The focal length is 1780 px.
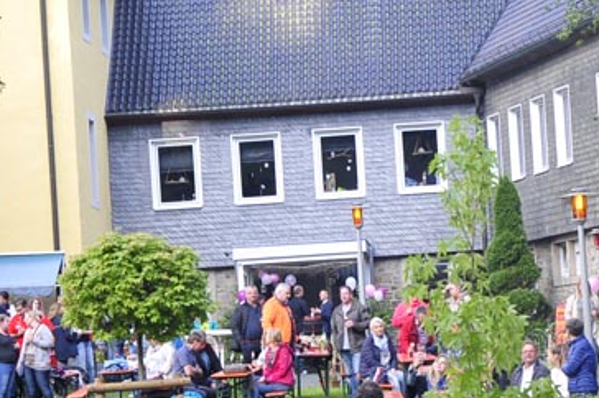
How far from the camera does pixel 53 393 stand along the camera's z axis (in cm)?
2975

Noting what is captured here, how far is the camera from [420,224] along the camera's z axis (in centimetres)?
4335

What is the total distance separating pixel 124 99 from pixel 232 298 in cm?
550

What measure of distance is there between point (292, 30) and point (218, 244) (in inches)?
231

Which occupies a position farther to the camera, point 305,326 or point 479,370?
point 305,326

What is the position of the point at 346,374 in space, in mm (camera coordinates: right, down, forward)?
(758, 2835, 28810)

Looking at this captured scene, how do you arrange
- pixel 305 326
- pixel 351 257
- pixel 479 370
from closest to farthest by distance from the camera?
pixel 479 370
pixel 305 326
pixel 351 257

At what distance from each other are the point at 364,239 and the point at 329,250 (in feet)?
2.90

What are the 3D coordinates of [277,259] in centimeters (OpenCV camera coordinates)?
(-54, 146, 4325)

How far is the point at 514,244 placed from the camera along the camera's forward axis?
39092mm

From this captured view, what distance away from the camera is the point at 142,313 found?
15892 millimetres

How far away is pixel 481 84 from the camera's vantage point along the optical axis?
43821 mm

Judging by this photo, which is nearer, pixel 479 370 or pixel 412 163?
pixel 479 370

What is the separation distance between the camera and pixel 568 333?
64.8 ft

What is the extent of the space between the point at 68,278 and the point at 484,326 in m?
6.60

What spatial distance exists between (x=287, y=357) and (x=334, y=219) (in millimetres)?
17078

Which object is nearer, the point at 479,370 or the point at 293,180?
the point at 479,370

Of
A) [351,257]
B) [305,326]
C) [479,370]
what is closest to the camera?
[479,370]

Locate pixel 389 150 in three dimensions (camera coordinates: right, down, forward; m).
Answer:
(2.20, -1.19, 43.63)

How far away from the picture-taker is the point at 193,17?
4533 cm

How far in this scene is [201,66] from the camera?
145 feet

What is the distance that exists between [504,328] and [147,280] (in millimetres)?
6244

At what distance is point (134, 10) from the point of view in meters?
45.3
